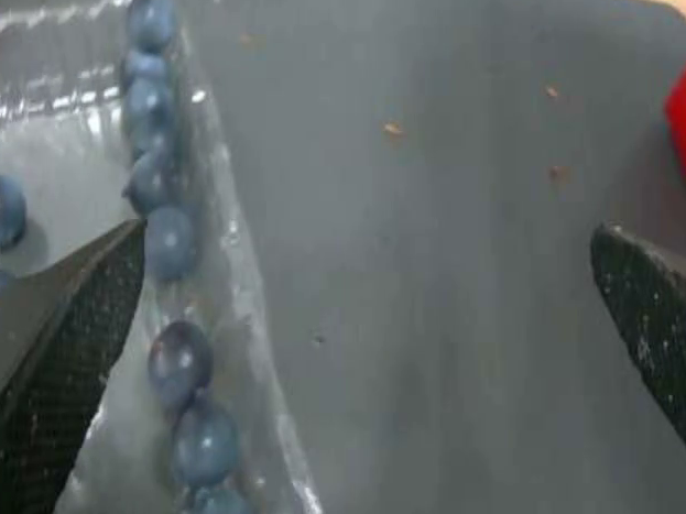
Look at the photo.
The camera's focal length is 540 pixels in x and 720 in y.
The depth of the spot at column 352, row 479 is 0.165 meters.
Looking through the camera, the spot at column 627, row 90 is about 0.276 meters away.
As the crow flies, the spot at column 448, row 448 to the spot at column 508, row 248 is 0.071 meters.
